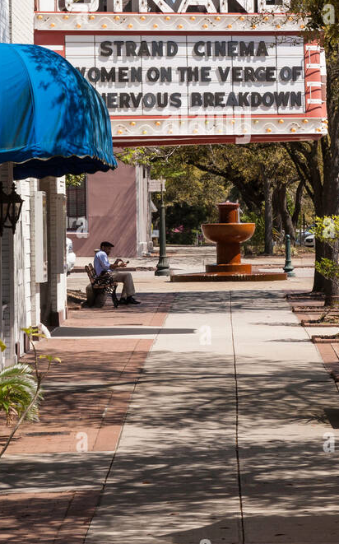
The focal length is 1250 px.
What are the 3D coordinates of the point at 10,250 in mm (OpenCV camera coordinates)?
(-2337, -319, 18481)

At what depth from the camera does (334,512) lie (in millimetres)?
10009

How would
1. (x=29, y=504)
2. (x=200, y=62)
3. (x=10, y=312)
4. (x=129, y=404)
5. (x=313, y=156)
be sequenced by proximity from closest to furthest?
1. (x=29, y=504)
2. (x=129, y=404)
3. (x=10, y=312)
4. (x=200, y=62)
5. (x=313, y=156)

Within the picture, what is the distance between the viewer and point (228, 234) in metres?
38.3

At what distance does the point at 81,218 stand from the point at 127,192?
2487 millimetres

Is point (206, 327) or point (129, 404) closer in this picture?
point (129, 404)

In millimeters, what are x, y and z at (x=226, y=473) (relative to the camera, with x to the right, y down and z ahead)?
(524, 1830, 11597)

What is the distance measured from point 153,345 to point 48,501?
34.9 feet

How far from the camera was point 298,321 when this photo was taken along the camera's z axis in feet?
80.4

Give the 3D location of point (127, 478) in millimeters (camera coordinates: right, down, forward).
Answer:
(-378, 1849, 11476)

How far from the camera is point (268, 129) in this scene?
2294 centimetres

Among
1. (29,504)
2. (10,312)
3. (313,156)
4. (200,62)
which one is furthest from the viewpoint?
(313,156)

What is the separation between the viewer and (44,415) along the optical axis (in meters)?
14.8

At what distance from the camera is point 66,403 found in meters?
15.5

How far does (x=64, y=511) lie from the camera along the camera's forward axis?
1024 cm

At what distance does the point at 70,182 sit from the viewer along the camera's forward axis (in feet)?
149

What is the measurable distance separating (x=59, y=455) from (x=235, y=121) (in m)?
11.5

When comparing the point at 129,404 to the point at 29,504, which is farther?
the point at 129,404

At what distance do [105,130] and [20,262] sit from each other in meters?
4.44

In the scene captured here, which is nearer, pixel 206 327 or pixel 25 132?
pixel 25 132

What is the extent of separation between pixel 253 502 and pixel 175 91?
43.4 ft

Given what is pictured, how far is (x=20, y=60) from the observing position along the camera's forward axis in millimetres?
13598

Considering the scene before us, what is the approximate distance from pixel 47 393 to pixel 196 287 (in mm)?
18777
